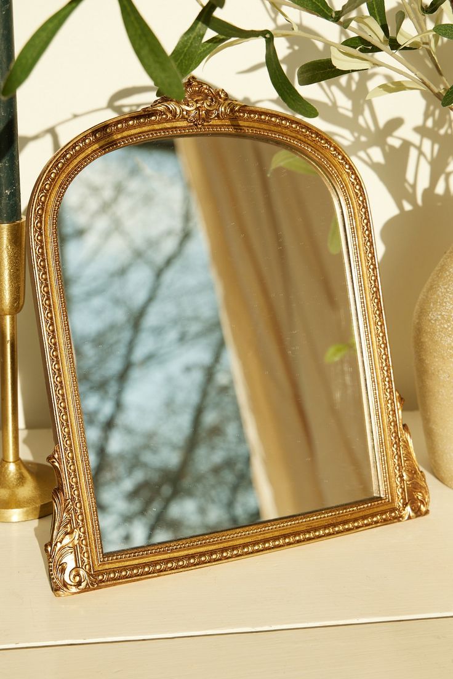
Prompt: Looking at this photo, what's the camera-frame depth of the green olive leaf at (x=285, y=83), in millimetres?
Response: 641 mm

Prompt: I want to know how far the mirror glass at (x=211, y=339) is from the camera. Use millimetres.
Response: 688 mm

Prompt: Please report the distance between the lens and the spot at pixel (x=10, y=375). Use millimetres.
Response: 714 mm

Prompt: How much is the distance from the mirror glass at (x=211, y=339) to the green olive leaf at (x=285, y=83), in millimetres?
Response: 172 mm

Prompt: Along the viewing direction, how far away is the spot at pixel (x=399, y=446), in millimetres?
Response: 716 mm

